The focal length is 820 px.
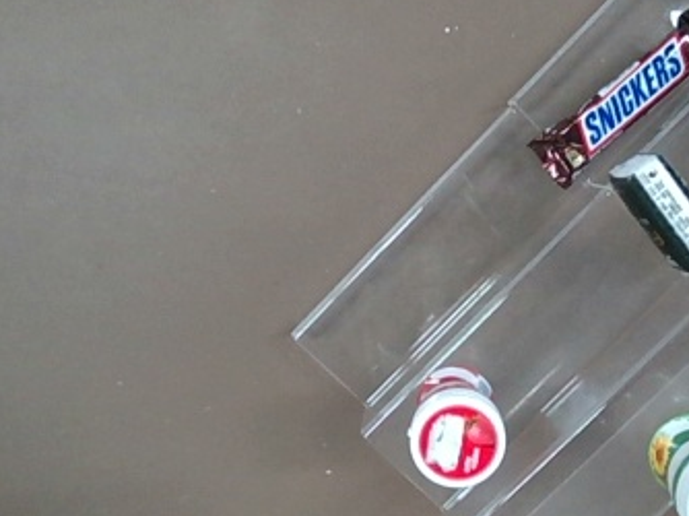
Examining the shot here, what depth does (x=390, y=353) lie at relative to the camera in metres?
0.61

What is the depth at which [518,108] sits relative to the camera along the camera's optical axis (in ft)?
1.90

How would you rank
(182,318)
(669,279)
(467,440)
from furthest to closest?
1. (182,318)
2. (669,279)
3. (467,440)

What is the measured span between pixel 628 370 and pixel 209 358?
1.021 ft

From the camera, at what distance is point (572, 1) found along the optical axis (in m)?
0.57

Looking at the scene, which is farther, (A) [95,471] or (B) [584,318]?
(A) [95,471]

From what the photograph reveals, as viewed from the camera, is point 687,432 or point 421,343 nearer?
point 687,432

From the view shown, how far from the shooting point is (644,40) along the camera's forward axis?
1.857 feet

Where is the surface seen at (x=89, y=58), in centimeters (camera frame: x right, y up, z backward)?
(-17.2, 13.6, -61.6)

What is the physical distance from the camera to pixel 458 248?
59.5 centimetres

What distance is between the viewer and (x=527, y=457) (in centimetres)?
58.1

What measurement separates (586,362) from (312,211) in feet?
0.76

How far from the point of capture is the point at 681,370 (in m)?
0.48

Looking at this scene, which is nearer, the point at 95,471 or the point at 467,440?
the point at 467,440

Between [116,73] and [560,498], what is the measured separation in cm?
43.3

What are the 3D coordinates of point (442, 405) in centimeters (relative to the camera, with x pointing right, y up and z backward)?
(4.9, -7.4, -40.7)

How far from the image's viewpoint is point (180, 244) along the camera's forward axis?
2.037ft

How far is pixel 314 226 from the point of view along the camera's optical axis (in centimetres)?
60.9

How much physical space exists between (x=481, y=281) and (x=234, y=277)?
181mm

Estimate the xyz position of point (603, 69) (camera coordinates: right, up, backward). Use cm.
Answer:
(18.2, 13.4, -57.2)

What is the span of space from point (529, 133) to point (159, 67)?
261mm

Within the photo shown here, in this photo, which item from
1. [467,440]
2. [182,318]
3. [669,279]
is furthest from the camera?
[182,318]

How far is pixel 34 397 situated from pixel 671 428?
46.1 cm
